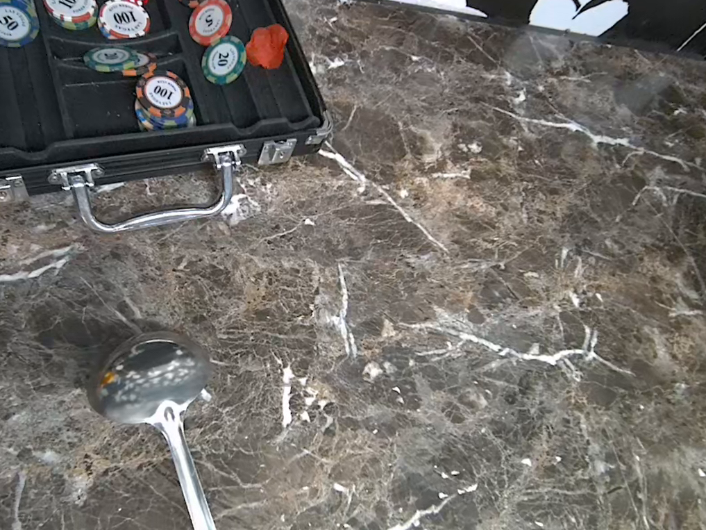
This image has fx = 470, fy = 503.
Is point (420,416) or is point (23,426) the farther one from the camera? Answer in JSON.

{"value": "point (420,416)"}

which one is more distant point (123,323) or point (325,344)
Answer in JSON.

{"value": "point (325,344)"}

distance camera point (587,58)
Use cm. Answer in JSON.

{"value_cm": 64.9}

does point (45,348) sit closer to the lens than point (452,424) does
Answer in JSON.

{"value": true}

